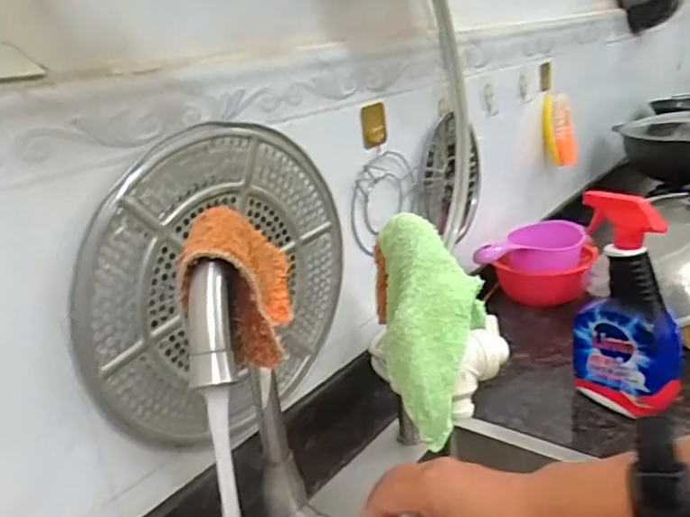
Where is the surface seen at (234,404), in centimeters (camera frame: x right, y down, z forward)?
(-12.3, 16.2, 66.3)

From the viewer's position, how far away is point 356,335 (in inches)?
34.25

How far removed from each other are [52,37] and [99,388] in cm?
29.6

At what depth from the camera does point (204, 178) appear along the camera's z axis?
0.576 metres

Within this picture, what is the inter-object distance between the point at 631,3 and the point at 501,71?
4.057 ft

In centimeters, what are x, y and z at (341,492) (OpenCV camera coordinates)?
(-0.4, 26.6, 68.0)

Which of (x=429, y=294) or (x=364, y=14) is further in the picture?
(x=364, y=14)

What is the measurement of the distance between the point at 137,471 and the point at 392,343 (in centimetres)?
28.0

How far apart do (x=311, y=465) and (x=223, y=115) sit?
428 mm

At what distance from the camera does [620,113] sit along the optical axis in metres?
2.220

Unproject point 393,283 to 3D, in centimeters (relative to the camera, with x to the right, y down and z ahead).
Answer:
(4.7, 2.4, 57.1)

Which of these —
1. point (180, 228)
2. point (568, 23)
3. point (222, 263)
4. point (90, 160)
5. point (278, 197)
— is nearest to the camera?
point (222, 263)

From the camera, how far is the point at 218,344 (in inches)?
13.02

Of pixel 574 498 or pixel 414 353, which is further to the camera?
pixel 414 353

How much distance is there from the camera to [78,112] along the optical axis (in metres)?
0.487

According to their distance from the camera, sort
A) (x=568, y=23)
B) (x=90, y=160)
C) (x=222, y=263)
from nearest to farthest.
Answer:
(x=222, y=263)
(x=90, y=160)
(x=568, y=23)

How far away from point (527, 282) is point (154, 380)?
28.34 inches

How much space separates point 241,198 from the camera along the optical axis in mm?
615

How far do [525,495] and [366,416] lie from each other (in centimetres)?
44.3

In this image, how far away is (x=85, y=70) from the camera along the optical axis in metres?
0.487

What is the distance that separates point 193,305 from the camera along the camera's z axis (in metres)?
0.350

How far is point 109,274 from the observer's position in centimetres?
51.8

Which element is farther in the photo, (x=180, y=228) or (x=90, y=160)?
(x=180, y=228)
